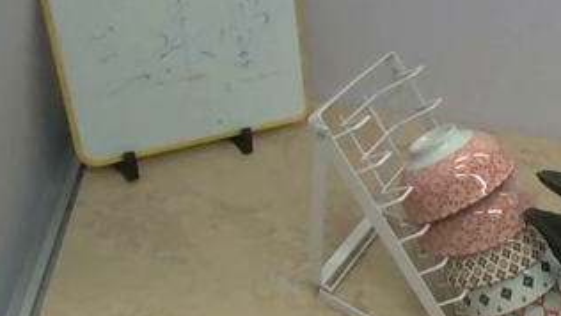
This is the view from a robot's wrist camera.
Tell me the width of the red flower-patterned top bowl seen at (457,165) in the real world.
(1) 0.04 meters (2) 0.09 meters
2

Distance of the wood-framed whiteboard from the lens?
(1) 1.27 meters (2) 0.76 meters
2

